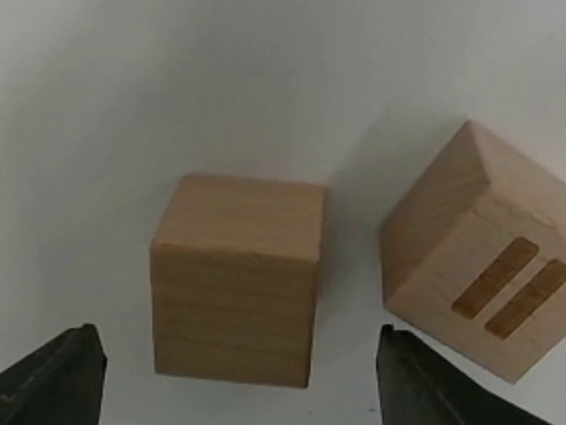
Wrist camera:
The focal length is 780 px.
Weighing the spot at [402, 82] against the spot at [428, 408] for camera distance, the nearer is the spot at [428, 408].
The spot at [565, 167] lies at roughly 150 millimetres from the camera.
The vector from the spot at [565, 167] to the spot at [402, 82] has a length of 36 millimetres.
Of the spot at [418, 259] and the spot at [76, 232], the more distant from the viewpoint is the spot at [76, 232].
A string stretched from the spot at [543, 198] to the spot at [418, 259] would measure 24 millimetres.
